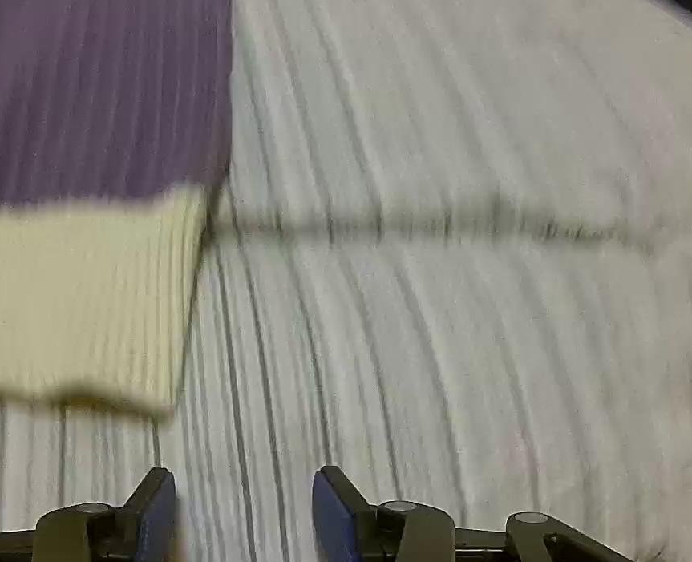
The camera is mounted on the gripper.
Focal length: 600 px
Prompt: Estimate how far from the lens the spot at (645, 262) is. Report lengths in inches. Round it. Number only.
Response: 10

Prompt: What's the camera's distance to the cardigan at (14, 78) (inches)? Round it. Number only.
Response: 9

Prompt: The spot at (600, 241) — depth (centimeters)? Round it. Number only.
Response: 26

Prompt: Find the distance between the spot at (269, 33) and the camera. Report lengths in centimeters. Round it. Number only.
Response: 27

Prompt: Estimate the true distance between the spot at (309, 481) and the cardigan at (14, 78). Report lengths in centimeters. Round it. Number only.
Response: 21

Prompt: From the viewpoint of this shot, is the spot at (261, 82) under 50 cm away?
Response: yes

